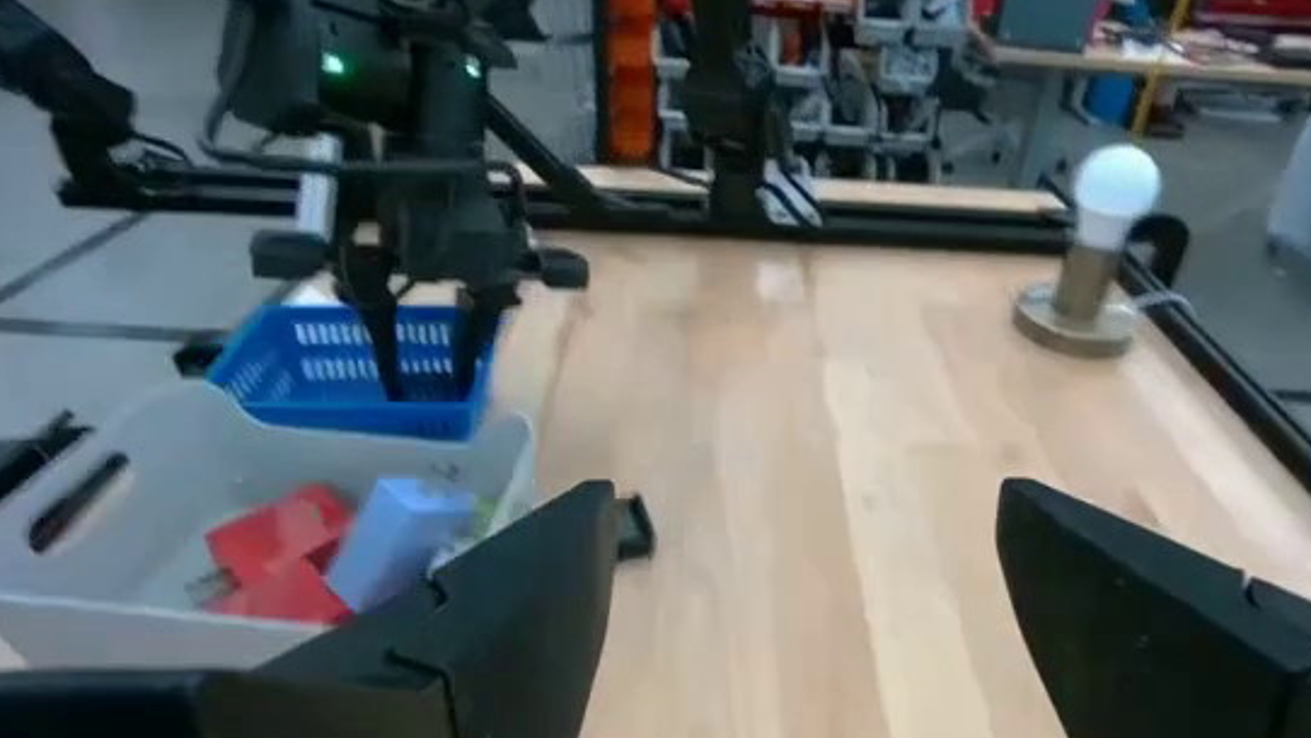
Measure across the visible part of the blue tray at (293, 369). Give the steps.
Actual span: about 16.1 cm
Edges: (209, 373), (489, 373)
Span in pixels = 489 - 209 = 280 px
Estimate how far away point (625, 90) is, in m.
2.617
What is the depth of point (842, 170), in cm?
240.3
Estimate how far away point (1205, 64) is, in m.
2.156
